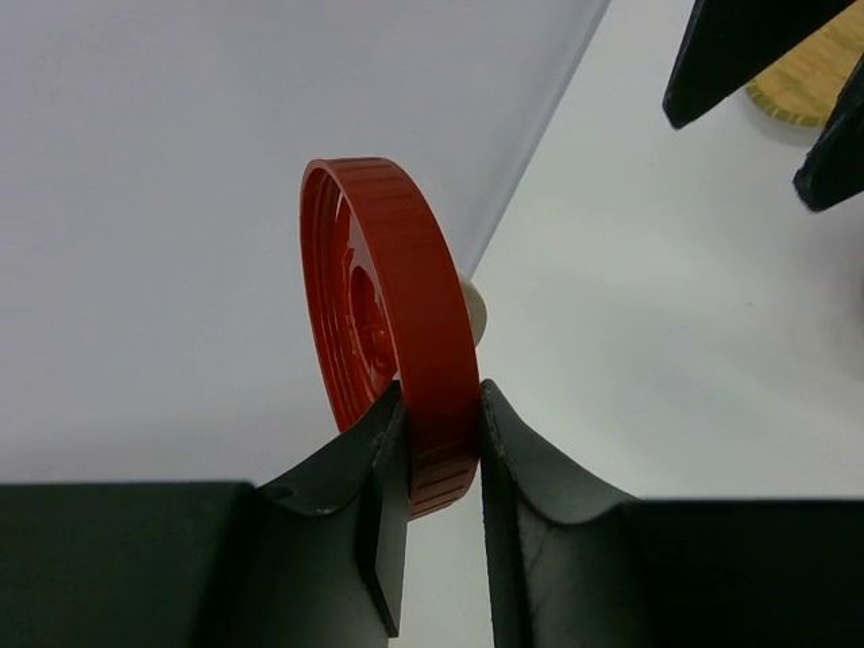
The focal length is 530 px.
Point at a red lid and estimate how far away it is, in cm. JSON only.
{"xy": [382, 284], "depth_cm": 12.1}
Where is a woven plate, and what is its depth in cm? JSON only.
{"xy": [797, 91], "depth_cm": 41.8}
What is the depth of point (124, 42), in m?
0.41
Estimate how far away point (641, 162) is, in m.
0.52
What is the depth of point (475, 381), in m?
0.13
